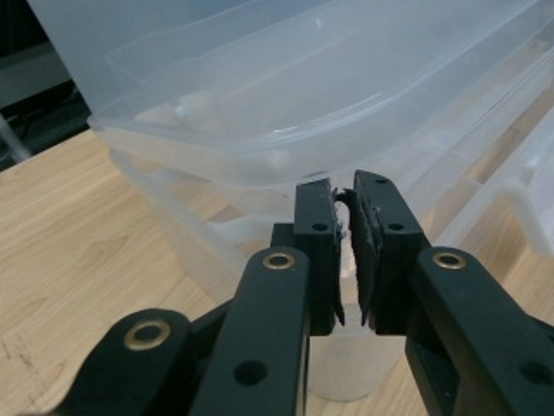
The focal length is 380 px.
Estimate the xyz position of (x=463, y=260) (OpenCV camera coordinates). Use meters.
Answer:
(0.038, 0.011, 0.073)

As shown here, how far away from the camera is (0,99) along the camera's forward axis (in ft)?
4.671

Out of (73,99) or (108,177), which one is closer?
(108,177)

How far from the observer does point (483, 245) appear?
10.12 inches

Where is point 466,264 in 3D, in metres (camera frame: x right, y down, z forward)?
(0.038, 0.011, 0.071)

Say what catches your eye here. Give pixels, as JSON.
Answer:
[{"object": "box", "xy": [336, 89]}]

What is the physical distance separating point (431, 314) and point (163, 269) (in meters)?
0.241

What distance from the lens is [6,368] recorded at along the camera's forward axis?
0.240 meters

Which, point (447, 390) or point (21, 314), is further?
point (21, 314)

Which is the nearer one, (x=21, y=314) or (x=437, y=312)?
(x=437, y=312)

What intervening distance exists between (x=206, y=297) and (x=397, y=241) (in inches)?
7.84

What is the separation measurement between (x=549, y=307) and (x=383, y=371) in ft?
0.388

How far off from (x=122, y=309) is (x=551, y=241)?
264mm

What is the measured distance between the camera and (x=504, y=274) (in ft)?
0.784

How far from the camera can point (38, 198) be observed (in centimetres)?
35.6

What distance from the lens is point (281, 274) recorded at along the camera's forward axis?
7.2cm

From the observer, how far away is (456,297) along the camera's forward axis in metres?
0.062

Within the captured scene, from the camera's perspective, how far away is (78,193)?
0.355 meters
